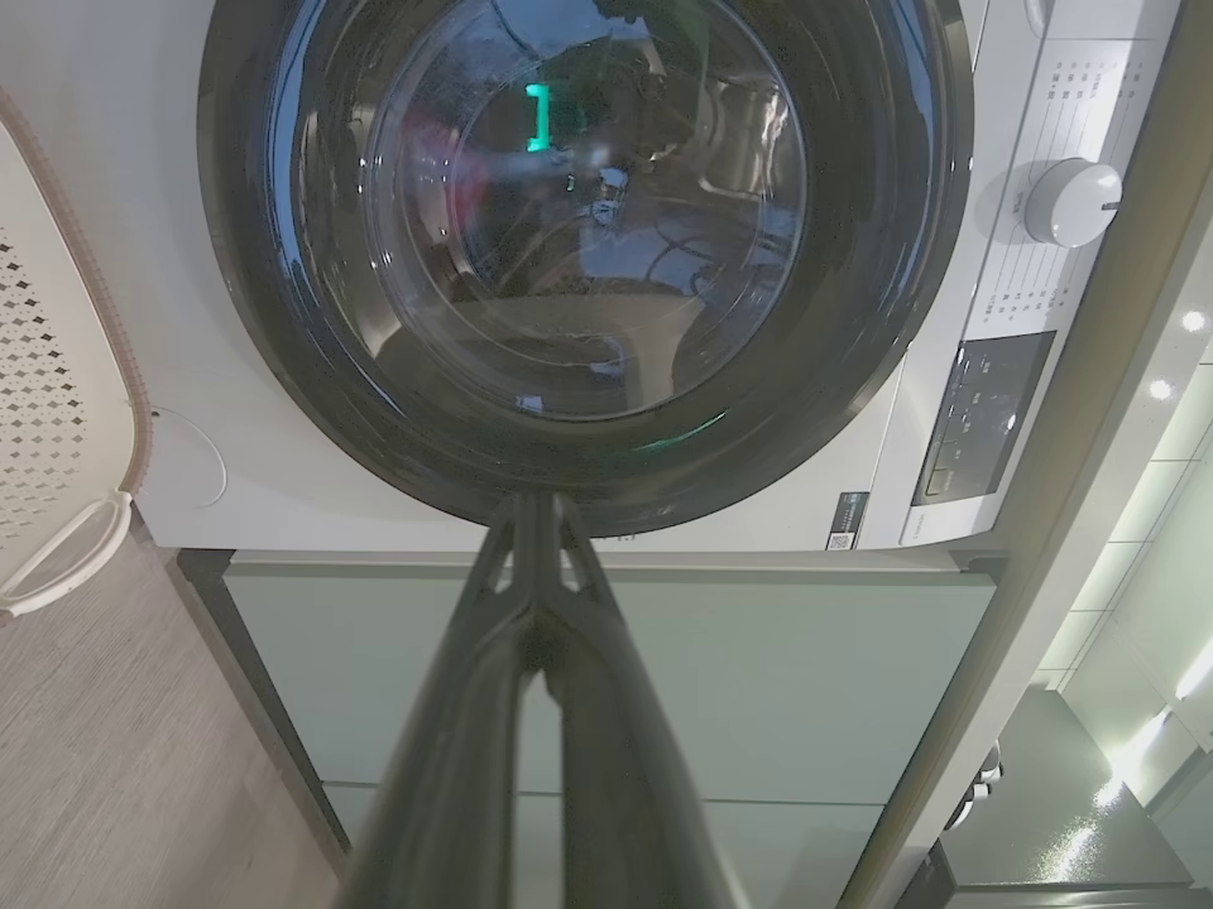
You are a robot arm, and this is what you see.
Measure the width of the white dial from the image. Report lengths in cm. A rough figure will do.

6cm.

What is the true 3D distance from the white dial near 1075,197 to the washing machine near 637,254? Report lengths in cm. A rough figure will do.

29cm.

